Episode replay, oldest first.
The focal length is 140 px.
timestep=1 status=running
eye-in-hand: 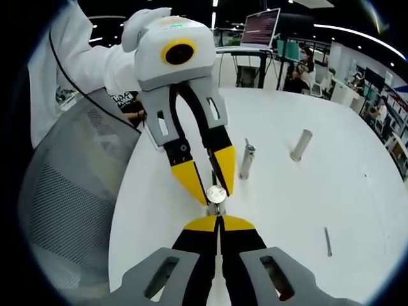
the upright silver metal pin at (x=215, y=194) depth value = 4.9 in
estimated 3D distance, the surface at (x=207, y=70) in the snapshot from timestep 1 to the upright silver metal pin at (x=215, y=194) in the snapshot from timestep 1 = 4.9 in
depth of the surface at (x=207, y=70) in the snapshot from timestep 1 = 4.5 in
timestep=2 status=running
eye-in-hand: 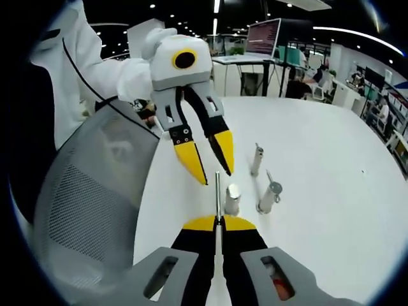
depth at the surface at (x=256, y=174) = 9.7 in
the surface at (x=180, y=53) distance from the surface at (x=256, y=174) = 9.0 in
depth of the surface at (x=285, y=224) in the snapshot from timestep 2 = 6.9 in
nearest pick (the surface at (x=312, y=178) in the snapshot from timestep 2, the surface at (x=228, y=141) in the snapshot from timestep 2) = The surface at (x=228, y=141) in the snapshot from timestep 2
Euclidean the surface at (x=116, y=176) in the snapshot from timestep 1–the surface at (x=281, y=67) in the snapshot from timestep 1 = 80.6 in
